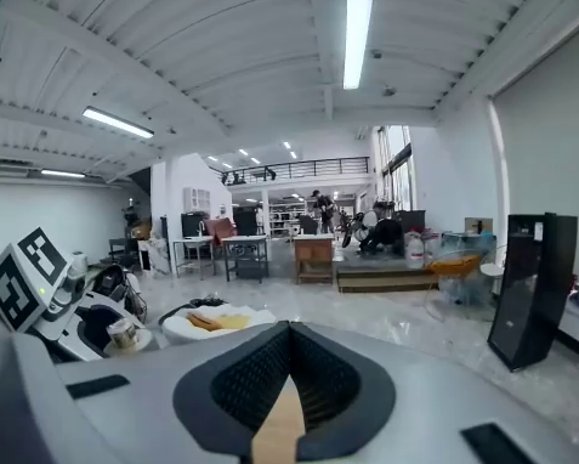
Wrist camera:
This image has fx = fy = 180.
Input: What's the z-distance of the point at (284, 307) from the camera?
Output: 221 centimeters
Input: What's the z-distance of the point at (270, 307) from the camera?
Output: 223 centimeters
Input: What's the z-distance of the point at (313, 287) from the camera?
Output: 285 centimeters
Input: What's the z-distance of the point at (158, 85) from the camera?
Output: 167 centimeters
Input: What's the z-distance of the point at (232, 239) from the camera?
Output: 325 centimeters
